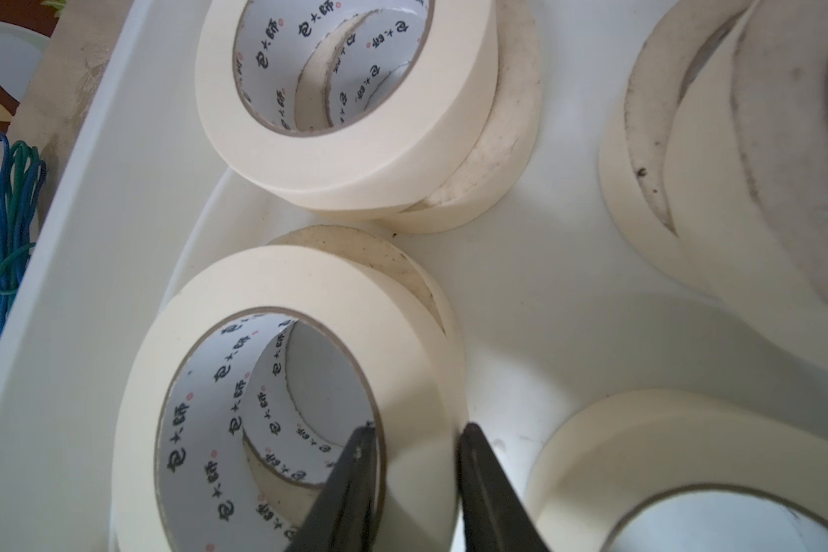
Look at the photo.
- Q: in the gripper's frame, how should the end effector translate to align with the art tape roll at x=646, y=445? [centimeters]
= right 7.2 / down 0.9
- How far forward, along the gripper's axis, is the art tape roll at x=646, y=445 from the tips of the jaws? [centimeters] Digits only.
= 0.7
